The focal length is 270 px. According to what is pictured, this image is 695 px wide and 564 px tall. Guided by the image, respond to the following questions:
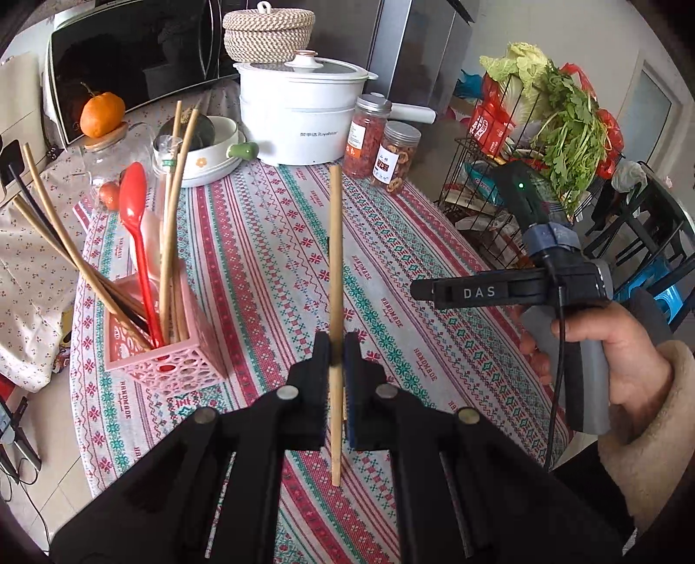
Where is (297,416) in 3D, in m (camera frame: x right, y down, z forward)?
(-0.012, 0.045, 0.074)

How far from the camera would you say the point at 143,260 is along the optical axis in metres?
0.151

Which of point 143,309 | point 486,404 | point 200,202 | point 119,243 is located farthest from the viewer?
point 200,202

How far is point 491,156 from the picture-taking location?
41.6 centimetres

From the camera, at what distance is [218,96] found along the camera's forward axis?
1.708 ft

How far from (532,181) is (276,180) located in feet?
1.221

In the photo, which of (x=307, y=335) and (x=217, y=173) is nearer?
(x=307, y=335)

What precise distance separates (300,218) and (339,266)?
25.5 cm

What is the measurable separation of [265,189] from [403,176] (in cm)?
22.7

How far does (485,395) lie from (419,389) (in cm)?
8.1

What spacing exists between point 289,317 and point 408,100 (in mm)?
708

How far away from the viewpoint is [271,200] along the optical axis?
1.262 ft

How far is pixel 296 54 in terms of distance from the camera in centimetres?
34.2

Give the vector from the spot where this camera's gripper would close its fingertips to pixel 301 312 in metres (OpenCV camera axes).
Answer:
(-0.036, 0.007, 0.150)

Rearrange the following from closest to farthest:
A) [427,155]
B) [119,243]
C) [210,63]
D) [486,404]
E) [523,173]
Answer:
1. [523,173]
2. [486,404]
3. [119,243]
4. [210,63]
5. [427,155]

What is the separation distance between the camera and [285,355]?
0.249m

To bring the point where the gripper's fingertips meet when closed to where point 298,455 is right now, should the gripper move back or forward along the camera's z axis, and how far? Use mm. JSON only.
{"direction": "forward", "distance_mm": 60}

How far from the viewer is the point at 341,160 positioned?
1.573 feet

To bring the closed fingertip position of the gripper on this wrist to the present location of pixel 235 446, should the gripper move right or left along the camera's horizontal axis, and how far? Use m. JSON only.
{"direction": "left", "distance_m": 0.031}

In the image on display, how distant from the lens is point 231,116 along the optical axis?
0.593 metres

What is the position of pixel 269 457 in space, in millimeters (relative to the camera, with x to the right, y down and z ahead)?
(-16, 46, 54)

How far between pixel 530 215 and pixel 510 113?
369mm

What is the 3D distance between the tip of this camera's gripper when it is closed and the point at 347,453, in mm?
141

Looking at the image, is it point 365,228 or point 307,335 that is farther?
point 365,228

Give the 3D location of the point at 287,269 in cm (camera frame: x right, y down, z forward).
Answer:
(-5.7, -0.4, 31.3)

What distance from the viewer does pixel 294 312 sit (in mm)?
280

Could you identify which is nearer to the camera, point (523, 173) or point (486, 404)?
point (523, 173)
